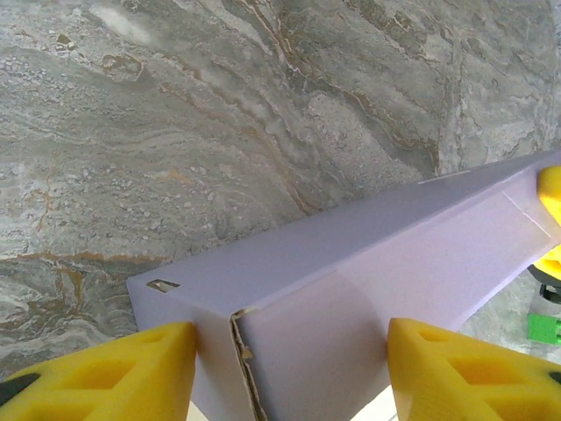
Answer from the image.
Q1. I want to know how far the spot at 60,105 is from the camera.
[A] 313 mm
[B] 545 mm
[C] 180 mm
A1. [C] 180 mm

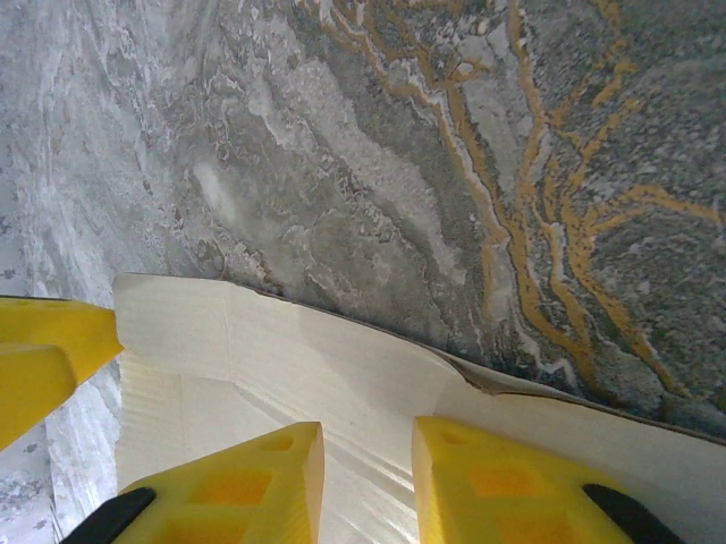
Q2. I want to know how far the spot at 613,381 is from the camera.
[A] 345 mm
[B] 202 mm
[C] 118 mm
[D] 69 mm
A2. [D] 69 mm

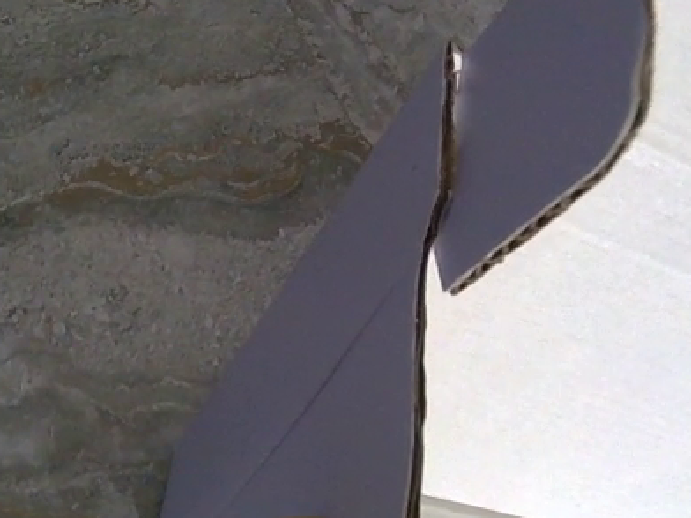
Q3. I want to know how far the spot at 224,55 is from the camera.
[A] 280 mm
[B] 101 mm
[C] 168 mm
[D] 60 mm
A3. [A] 280 mm

